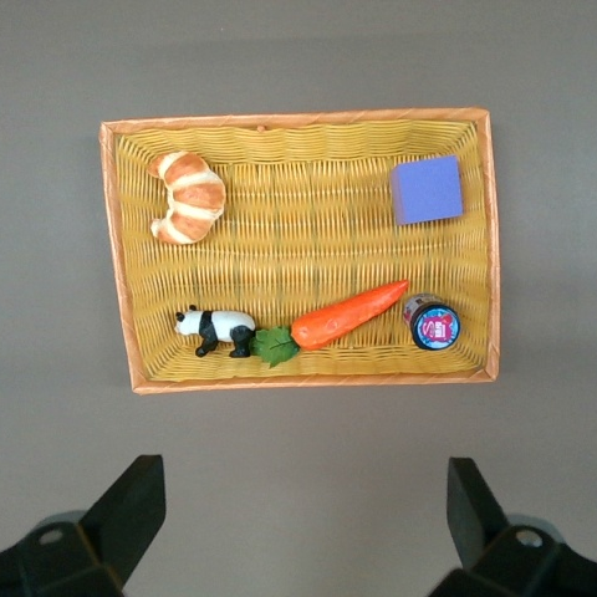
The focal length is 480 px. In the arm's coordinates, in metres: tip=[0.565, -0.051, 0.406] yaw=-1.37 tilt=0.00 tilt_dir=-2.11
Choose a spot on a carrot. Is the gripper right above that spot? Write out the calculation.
Carrot: at (322, 326)
Spot straight below the gripper: (326, 330)
Error right in the image ~ -0.004 m
Error up in the image ~ 0.004 m
Image right, in the arm's axes = (cos(yaw), sin(yaw)) = (cos(-1.37), sin(-1.37)) = (0.199, -0.980)
Image up, in the arm's axes = (-sin(yaw), cos(yaw)) = (0.980, 0.199)
Move = error right * image right + error up * image up = -0.004 * (0.199, -0.980) + 0.004 * (0.980, 0.199) = (0.003, 0.005) m
Target = tip + move = (0.565, -0.051) + (0.003, 0.005) = (0.568, -0.046) m
Distance to move = sqrt(0.003**2 + 0.005**2) = 0.006 m
Lined up (within 0.02 m)? 0.006 < 0.02, so yes
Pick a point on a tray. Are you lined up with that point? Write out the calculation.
Tray: at (305, 236)
Spot straight below the gripper: (326, 330)
Error right in the image ~ -0.023 m
Error up in the image ~ 0.104 m
Image right, in the arm's axes = (cos(yaw), sin(yaw)) = (cos(-1.37), sin(-1.37)) = (0.199, -0.980)
Image up, in the arm's axes = (-sin(yaw), cos(yaw)) = (0.980, 0.199)
Move = error right * image right + error up * image up = -0.023 * (0.199, -0.980) + 0.104 * (0.980, 0.199) = (0.097, 0.043) m
Target = tip + move = (0.565, -0.051) + (0.097, 0.043) = (0.662, -0.008) m
Distance to move = sqrt(0.097**2 + 0.043**2) = 0.106 m
Lined up (within 0.02 m)? 0.106 >= 0.02, so no
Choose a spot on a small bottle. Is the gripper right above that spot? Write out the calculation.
Small bottle: at (433, 322)
Spot straight below the gripper: (326, 330)
Error right in the image ~ 0.108 m
Error up in the image ~ 0.013 m
Image right, in the arm's axes = (cos(yaw), sin(yaw)) = (cos(-1.37), sin(-1.37)) = (0.199, -0.980)
Image up, in the arm's axes = (-sin(yaw), cos(yaw)) = (0.980, 0.199)
Move = error right * image right + error up * image up = 0.108 * (0.199, -0.980) + 0.013 * (0.980, 0.199) = (0.034, -0.103) m
Target = tip + move = (0.565, -0.051) + (0.034, -0.103) = (0.599, -0.154) m
Distance to move = sqrt(0.034**2 + (-0.103)**2) = 0.108 m
Lined up (within 0.02 m)? 0.108 >= 0.02, so no
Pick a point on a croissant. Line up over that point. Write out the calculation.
Croissant: at (195, 189)
Spot straight below the gripper: (326, 330)
Error right in the image ~ -0.131 m
Error up in the image ~ 0.151 m
Image right, in the arm's axes = (cos(yaw), sin(yaw)) = (cos(-1.37), sin(-1.37)) = (0.199, -0.980)
Image up, in the arm's axes = (-sin(yaw), cos(yaw)) = (0.980, 0.199)
Move = error right * image right + error up * image up = -0.131 * (0.199, -0.980) + 0.151 * (0.980, 0.199) = (0.122, 0.158) m
Target = tip + move = (0.565, -0.051) + (0.122, 0.158) = (0.687, 0.107) m
Distance to move = sqrt(0.122**2 + 0.158**2) = 0.200 m
Lined up already (within 0.02 m)? 0.200 >= 0.02, so no
